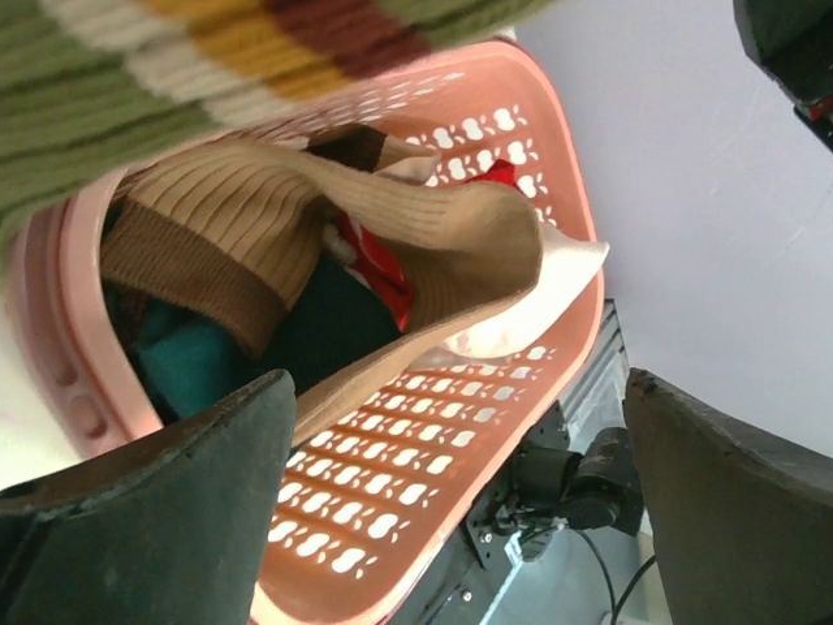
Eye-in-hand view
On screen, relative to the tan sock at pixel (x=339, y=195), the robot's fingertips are lower.
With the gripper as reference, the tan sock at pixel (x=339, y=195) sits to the left.
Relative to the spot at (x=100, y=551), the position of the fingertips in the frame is higher.
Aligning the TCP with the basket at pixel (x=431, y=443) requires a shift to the left.
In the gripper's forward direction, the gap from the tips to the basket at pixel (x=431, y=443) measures 2.2 in.
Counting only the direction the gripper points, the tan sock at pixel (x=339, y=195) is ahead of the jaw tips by 4.0 in.
